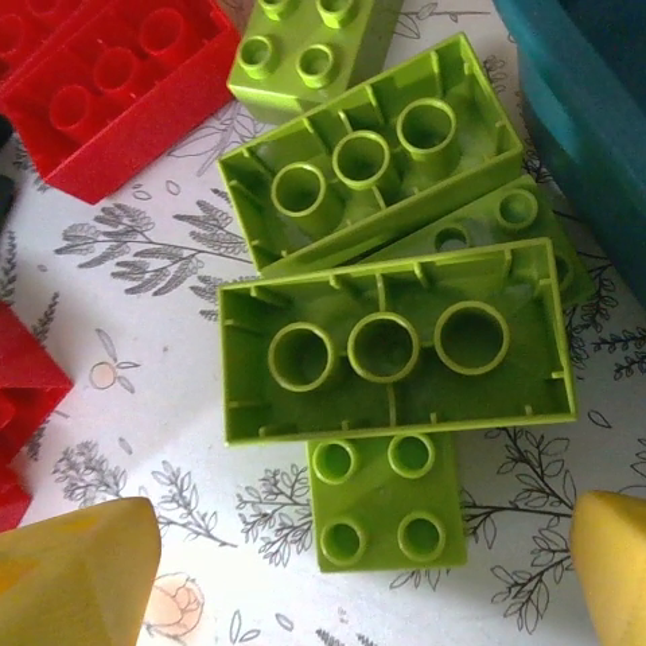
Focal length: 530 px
Q1. Which would survive longer if the image were gradually cropped from the left: the lime green brick at (306, 50) or the lime green lego at (419, 140)?
A1. The lime green lego.

Q2. Reading this photo left to right like a line of text, which comes first, the lime green lego at (419, 140) or the lime green brick at (306, 50)?
A2. The lime green brick.

